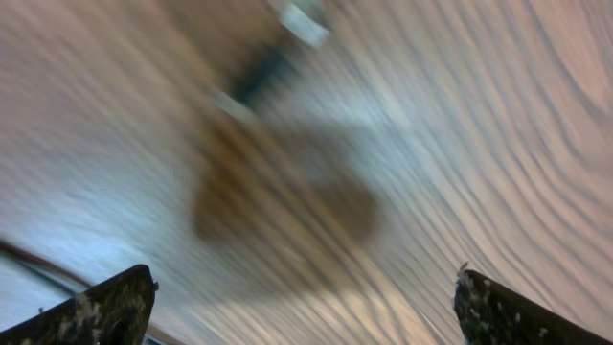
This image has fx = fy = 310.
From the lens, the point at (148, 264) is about 11.8cm away.
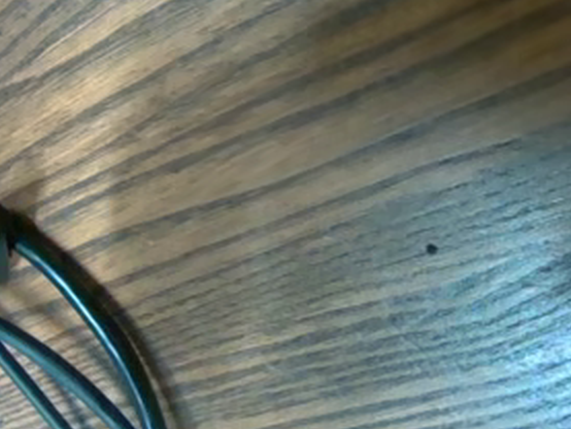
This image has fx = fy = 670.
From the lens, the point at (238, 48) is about 11.3cm away.
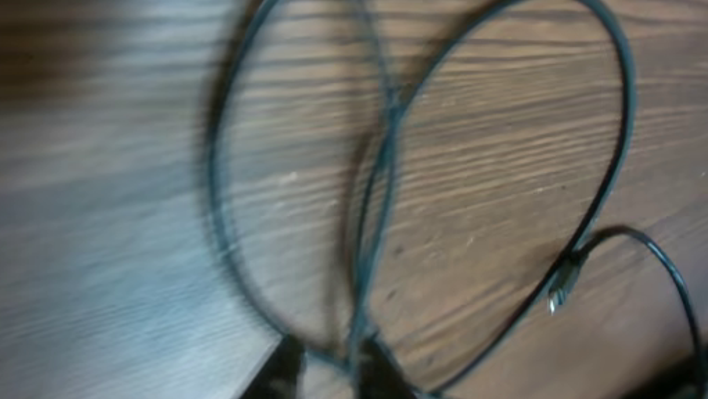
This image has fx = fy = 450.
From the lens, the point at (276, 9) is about 11.9cm away.
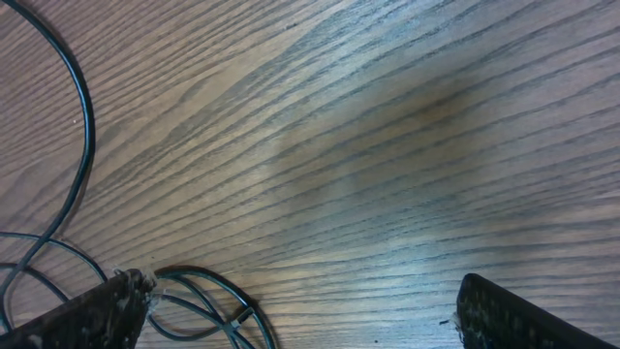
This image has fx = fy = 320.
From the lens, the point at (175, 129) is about 19.2cm away.
